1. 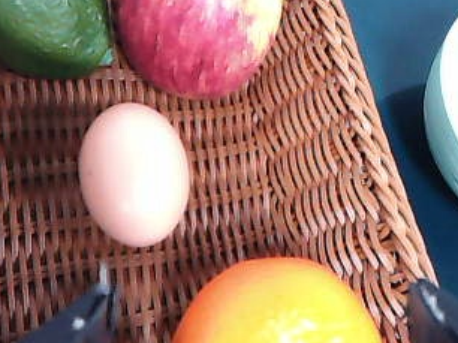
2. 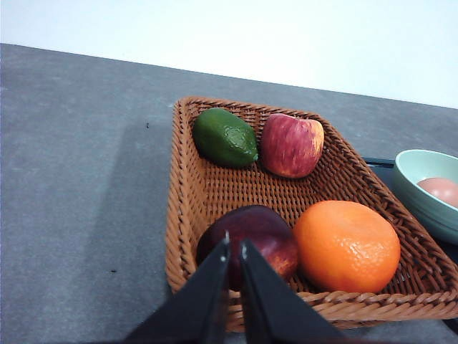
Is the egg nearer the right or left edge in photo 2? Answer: right
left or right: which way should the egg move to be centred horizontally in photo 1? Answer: right
